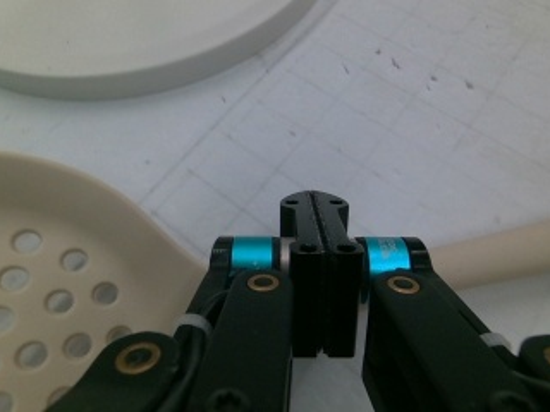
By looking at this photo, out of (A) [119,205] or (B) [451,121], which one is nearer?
(A) [119,205]

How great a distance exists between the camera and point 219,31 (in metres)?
0.148

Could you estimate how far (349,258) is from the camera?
7.3 centimetres

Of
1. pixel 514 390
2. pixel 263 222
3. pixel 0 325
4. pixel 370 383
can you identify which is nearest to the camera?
pixel 514 390

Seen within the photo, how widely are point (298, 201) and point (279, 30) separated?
0.097 meters

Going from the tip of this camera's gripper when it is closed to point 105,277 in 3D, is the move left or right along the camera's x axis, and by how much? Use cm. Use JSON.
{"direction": "left", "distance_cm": 5.4}

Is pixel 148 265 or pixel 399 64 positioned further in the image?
pixel 399 64

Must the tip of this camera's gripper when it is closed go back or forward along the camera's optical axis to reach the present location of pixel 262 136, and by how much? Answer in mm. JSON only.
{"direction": "forward", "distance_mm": 27}

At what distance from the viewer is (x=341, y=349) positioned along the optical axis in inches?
3.01

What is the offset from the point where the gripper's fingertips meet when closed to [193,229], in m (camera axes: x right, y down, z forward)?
(-0.037, 0.000, 0.012)

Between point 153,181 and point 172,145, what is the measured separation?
1.6 cm

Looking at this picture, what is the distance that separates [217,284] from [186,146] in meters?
0.077

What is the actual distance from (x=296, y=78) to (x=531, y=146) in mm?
93

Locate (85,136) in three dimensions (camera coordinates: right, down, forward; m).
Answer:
(-0.072, -0.027, 0.141)

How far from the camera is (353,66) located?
15.4cm

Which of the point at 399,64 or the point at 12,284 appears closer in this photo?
the point at 12,284

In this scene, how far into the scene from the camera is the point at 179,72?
0.146 meters

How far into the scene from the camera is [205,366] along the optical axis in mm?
51

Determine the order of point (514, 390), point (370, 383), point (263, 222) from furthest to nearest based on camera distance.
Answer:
point (263, 222), point (370, 383), point (514, 390)

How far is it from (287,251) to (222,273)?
1.5cm

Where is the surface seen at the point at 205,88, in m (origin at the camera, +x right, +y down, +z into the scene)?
(-0.028, -0.047, 0.150)

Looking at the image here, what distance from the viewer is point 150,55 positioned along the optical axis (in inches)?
5.64

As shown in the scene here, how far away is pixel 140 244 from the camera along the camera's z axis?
98 millimetres

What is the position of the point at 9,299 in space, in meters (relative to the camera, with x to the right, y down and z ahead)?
(-0.067, 0.024, 0.093)

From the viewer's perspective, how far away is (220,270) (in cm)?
7.8

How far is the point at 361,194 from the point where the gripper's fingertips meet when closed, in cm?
2.9

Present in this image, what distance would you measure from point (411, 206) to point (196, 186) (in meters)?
0.075
